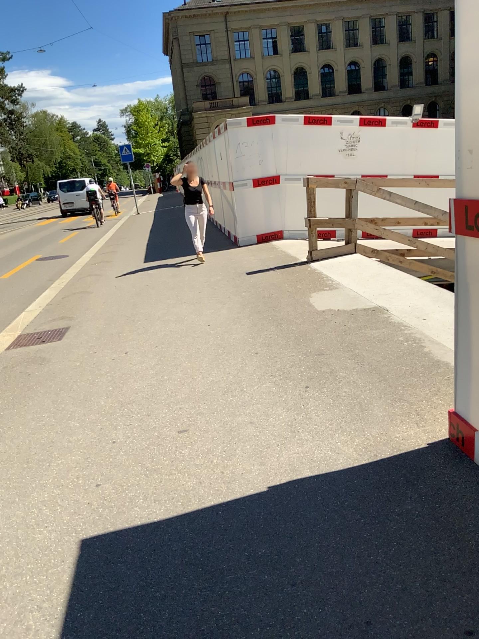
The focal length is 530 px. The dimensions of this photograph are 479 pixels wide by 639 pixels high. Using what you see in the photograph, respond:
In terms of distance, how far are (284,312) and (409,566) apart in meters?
3.15

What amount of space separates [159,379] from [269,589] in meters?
2.08

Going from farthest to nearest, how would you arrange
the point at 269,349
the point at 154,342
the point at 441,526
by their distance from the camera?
the point at 154,342
the point at 269,349
the point at 441,526

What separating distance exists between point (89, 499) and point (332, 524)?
1101 mm

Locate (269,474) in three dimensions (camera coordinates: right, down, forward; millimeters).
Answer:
(133, 716, 2430)

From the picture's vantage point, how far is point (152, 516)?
2242 millimetres

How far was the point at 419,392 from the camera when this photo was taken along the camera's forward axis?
9.91 ft

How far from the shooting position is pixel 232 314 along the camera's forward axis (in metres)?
4.94

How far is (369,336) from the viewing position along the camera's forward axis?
12.9ft

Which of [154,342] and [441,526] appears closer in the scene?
[441,526]

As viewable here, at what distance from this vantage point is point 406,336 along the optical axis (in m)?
3.86

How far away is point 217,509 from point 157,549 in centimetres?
30

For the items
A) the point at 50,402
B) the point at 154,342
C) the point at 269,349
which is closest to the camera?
the point at 50,402

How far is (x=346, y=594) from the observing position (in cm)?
171

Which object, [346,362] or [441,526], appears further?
[346,362]

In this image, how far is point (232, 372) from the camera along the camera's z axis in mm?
3654

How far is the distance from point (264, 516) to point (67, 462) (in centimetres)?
118

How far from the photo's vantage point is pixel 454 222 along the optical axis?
7.14 ft

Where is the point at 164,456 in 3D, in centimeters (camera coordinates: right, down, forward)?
(-39, 71, 270)

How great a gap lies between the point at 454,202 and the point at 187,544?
5.67 feet

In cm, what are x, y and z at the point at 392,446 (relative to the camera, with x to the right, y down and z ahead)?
(72, 61, 252)

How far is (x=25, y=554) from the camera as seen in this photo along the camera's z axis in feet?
6.94
